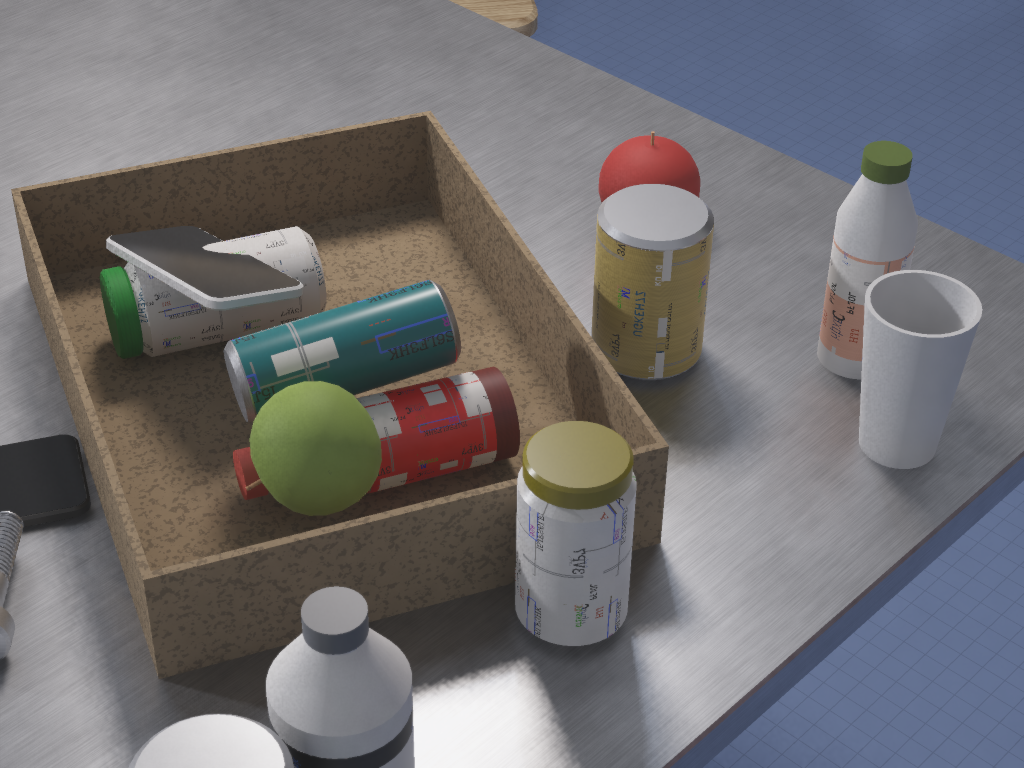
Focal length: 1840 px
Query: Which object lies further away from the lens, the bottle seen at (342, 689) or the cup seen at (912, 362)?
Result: cup
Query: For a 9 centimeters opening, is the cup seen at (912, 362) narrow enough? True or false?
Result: True.
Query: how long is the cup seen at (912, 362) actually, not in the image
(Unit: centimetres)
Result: 12.2
